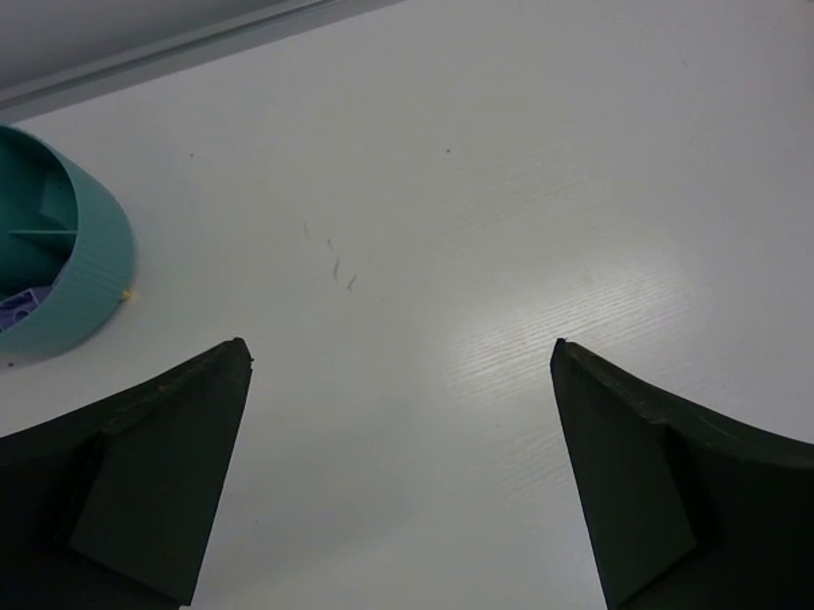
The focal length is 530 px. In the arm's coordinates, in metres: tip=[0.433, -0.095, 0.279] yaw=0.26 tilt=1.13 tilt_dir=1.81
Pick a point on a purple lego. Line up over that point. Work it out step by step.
Purple lego: at (15, 307)
Where the gripper would land: (404, 402)
Gap right in the image ≈ -0.259 m
Gap up in the image ≈ 0.062 m
Image right, in the arm's axes = (cos(yaw), sin(yaw)) = (cos(0.26), sin(0.26)) = (0.966, 0.257)
Image up, in the arm's axes = (-sin(yaw), cos(yaw)) = (-0.257, 0.966)
Move = gap right · image right + gap up · image up = -0.259 · (0.966, 0.257) + 0.062 · (-0.257, 0.966) = (-0.266, -0.007) m
New position = tip + move = (0.433, -0.095) + (-0.266, -0.007) = (0.167, -0.102) m
Length of the move = √((-0.266)² + (-0.007)²) = 0.266 m
Lined up before the move (within 0.02 m)? 0.266 ≥ 0.02, so no
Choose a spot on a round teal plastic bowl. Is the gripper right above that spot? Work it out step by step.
Round teal plastic bowl: at (96, 276)
Where the gripper would land: (404, 402)
Gap right in the image ≈ -0.204 m
Gap up in the image ≈ 0.080 m
Image right, in the arm's axes = (cos(yaw), sin(yaw)) = (cos(0.26), sin(0.26)) = (0.966, 0.257)
Image up, in the arm's axes = (-sin(yaw), cos(yaw)) = (-0.257, 0.966)
Move = gap right · image right + gap up · image up = -0.204 · (0.966, 0.257) + 0.080 · (-0.257, 0.966) = (-0.218, 0.025) m
New position = tip + move = (0.433, -0.095) + (-0.218, 0.025) = (0.215, -0.070) m
Length of the move = √((-0.218)² + 0.025²) = 0.219 m
Lined up (within 0.02 m)? 0.219 ≥ 0.02, so no
